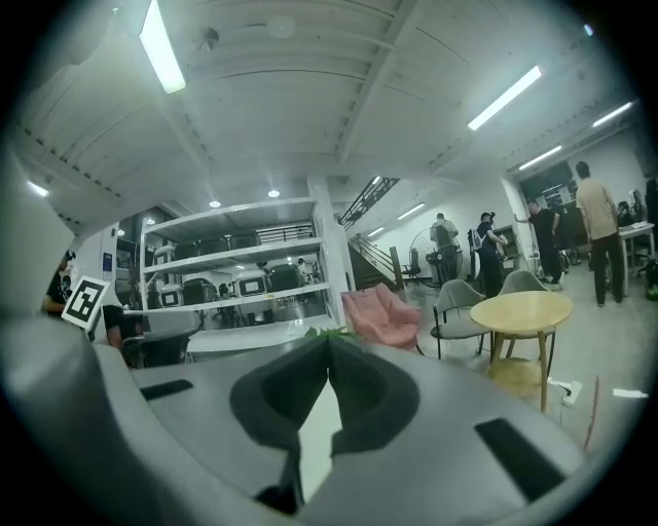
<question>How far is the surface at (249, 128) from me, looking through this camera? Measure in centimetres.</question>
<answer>Depth: 136.4 centimetres.</answer>
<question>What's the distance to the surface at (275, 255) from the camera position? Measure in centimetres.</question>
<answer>Close to 161.7 centimetres.</answer>
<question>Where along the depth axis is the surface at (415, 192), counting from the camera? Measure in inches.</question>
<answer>It's roughly 148.4 inches from the lens.</answer>
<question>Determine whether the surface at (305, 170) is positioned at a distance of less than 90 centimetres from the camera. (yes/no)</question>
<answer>no</answer>
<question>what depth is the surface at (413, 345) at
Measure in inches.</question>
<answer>Somewhere near 50.1 inches.</answer>
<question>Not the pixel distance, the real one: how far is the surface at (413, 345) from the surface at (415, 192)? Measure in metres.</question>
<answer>It's about 4.016 metres.</answer>
